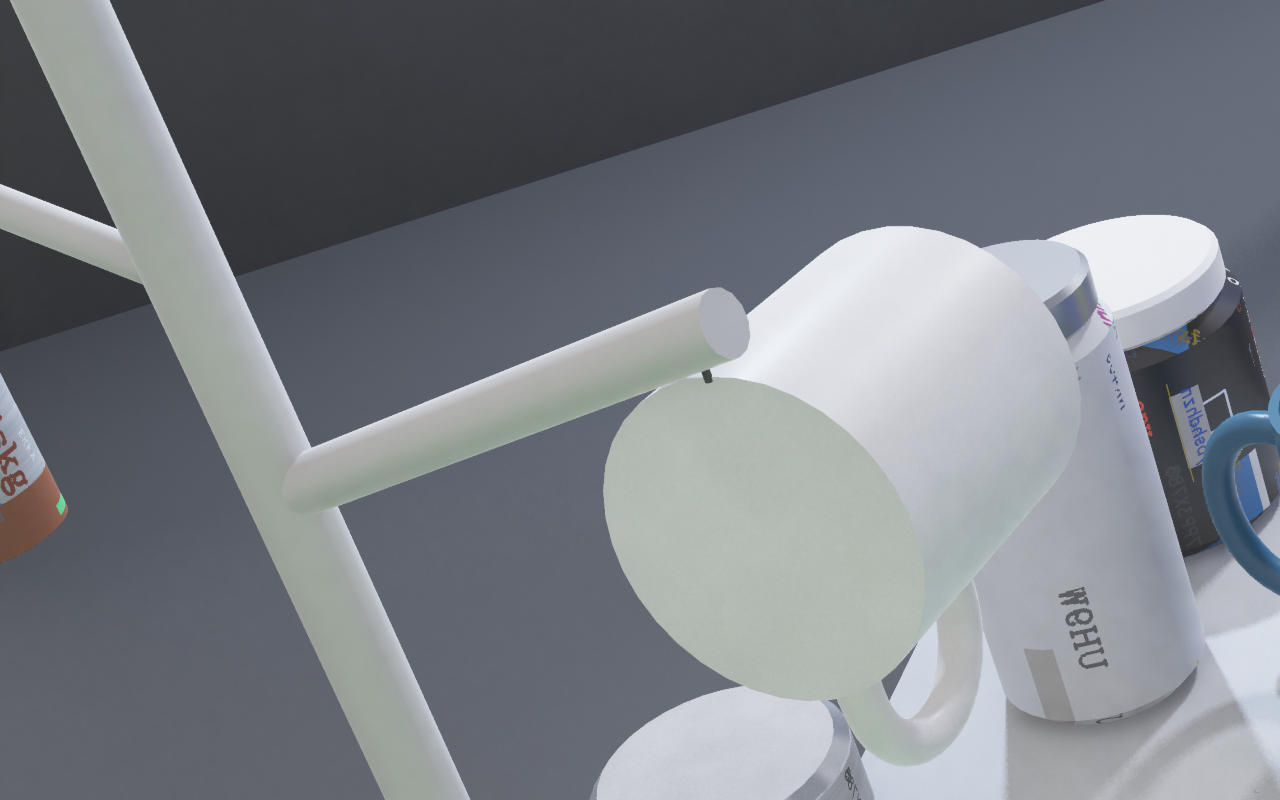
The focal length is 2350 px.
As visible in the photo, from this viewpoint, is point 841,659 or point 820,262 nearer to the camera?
point 841,659

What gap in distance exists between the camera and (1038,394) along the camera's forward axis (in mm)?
475

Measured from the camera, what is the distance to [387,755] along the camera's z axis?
21.32 inches

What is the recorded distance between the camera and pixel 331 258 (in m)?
1.429

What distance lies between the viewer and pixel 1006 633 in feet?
2.383

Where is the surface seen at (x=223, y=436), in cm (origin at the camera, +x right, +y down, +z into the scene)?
(-9.0, 0.8, 51.0)

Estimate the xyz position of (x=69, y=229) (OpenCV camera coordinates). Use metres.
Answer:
(-0.124, -0.037, 0.509)

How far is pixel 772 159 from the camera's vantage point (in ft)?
4.313

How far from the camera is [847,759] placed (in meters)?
0.709

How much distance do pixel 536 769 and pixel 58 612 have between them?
1.168 ft

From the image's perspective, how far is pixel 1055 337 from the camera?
48.4 centimetres

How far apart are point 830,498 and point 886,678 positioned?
0.372 m

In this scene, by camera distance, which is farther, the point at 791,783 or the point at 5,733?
the point at 5,733

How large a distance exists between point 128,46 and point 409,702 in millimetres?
162

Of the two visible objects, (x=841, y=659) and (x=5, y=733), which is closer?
(x=841, y=659)

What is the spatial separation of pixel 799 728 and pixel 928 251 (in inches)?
10.76

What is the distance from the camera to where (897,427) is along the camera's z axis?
43.8 cm
